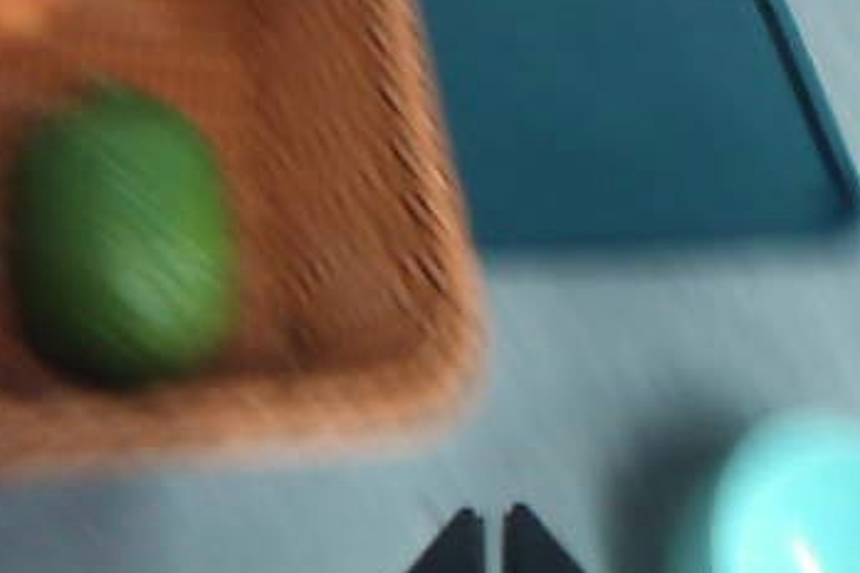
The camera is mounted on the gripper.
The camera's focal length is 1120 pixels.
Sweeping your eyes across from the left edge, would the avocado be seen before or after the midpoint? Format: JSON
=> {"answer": "before"}
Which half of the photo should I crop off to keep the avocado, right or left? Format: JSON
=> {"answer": "right"}
